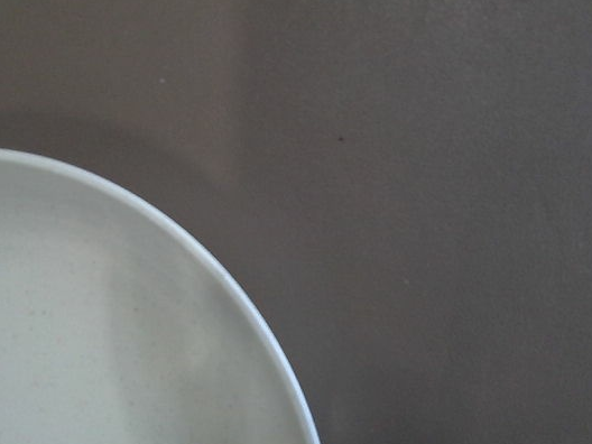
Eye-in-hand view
Please report the distance between the lens and the point at [283, 418].
Answer:
5.8 inches
What's the 3D distance the point at [377, 21] to the point at [278, 81]?
Answer:
1.3 inches
Distance, the point at [257, 219] to the point at [88, 317]?
Answer:
2.5 inches
For the log: distance between the point at [283, 418] and the point at [349, 9]?
Answer:
4.6 inches
Could you estimate how far the point at [133, 415] is from the camera?
Answer:
6.4 inches
From where this photo was taken, how far away is the point at [278, 81]?
Answer:
6.0 inches
camera to the point at [88, 317] distance pls
Answer:
6.4 inches
